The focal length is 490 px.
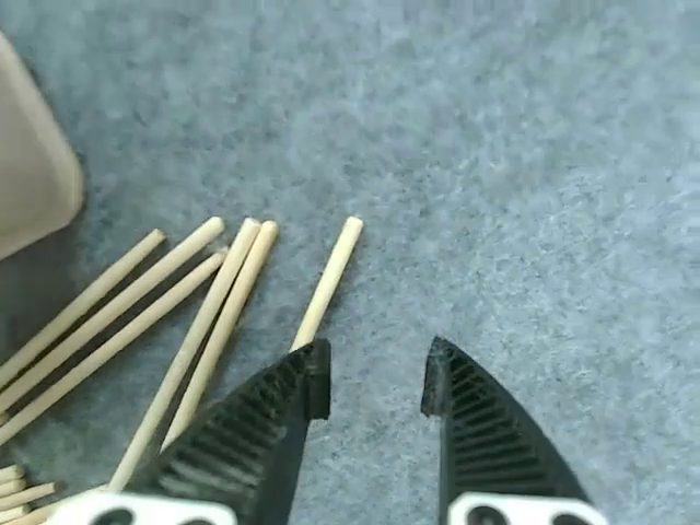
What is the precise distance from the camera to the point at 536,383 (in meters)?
0.164

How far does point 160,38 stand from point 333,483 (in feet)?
0.531

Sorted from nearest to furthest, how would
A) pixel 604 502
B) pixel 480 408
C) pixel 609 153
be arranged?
1. pixel 480 408
2. pixel 609 153
3. pixel 604 502

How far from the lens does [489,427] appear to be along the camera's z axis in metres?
0.096

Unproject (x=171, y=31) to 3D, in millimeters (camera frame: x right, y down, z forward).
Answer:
(-58, -71, 151)

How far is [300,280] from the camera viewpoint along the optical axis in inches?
6.48

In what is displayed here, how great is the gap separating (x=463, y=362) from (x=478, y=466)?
0.036 meters

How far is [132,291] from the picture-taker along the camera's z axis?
167 millimetres

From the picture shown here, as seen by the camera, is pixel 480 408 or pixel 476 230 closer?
pixel 480 408

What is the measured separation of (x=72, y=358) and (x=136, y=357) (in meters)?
0.024

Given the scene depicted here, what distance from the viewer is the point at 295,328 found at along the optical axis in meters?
0.169

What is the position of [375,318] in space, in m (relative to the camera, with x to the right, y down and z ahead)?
(0.004, 0.019, 0.165)

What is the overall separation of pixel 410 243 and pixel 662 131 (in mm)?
78

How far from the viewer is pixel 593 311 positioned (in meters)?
0.156

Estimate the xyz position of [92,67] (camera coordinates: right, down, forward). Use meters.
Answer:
(-0.086, -0.062, 0.157)

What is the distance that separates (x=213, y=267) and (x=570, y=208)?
0.115 metres

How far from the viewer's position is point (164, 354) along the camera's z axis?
17.8 centimetres

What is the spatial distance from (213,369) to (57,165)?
8.4cm

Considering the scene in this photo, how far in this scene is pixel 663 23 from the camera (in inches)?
5.28

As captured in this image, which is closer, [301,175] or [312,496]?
[301,175]

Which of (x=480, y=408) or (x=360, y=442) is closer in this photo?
(x=480, y=408)

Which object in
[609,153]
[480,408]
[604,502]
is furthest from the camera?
[604,502]

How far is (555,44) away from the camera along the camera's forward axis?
0.139m
